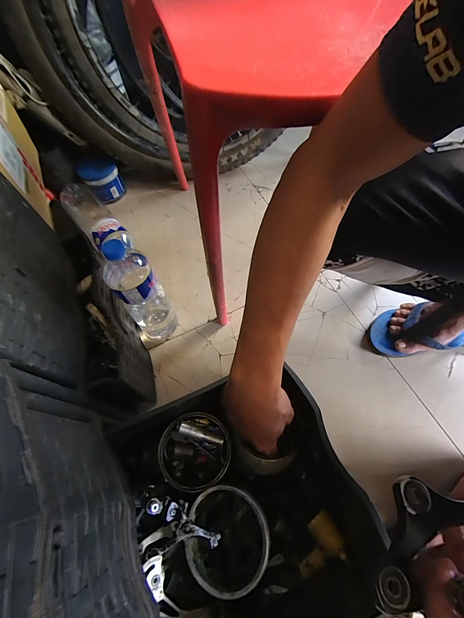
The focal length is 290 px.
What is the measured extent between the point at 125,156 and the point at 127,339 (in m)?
0.544

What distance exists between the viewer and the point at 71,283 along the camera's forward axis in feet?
1.563

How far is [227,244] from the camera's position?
2.439 feet

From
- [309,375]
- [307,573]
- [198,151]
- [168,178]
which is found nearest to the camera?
[198,151]

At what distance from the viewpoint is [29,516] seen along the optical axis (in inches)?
5.10

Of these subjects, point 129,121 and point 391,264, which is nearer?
point 391,264

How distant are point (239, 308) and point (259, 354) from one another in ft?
1.171

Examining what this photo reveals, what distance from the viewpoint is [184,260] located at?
2.415ft

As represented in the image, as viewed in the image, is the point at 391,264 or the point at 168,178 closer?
the point at 391,264

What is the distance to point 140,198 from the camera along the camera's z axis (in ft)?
2.806

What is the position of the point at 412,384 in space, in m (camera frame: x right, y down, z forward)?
(0.356, 0.148, 0.562)

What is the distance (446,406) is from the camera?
21.08 inches

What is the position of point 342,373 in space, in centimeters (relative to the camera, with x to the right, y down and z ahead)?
(22.5, 13.1, 58.0)

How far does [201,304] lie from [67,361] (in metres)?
0.352

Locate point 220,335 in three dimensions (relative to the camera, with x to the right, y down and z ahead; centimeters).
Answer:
(-2.5, 5.8, 62.6)

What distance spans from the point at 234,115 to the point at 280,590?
57.9cm

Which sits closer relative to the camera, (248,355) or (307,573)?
(248,355)

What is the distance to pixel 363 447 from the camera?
516 mm

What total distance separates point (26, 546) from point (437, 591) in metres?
0.241

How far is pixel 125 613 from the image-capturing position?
24.3cm

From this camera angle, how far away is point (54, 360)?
325 millimetres

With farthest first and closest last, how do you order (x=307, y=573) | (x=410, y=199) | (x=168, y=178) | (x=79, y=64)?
(x=168, y=178) > (x=79, y=64) > (x=307, y=573) > (x=410, y=199)

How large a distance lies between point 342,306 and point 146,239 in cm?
52.6
